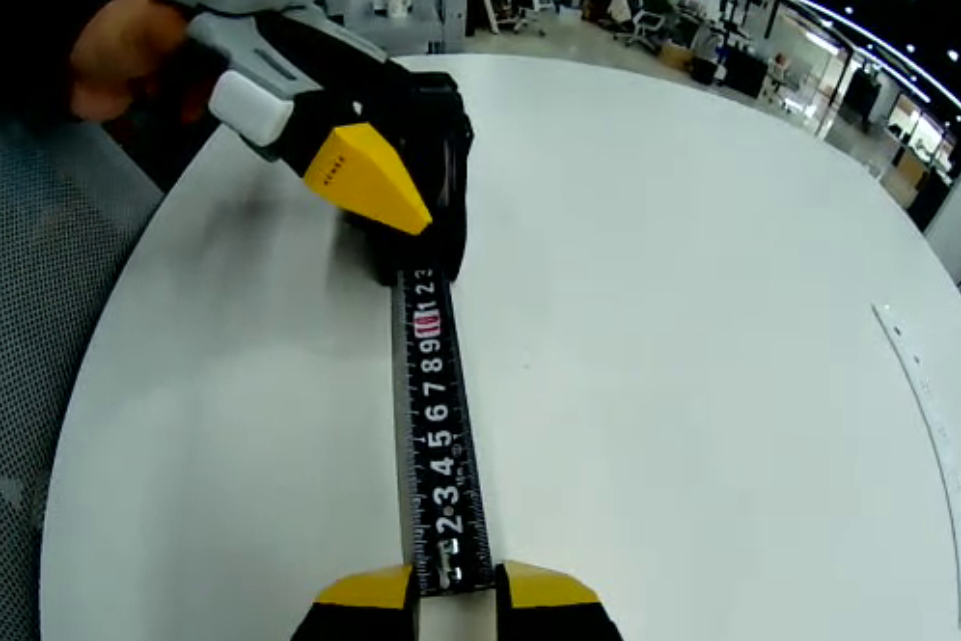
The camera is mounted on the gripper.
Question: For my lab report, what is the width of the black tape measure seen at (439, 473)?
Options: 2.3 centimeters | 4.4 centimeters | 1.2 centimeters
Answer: 2.3 centimeters

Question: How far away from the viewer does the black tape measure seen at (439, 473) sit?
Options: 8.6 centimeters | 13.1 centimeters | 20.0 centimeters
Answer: 13.1 centimeters

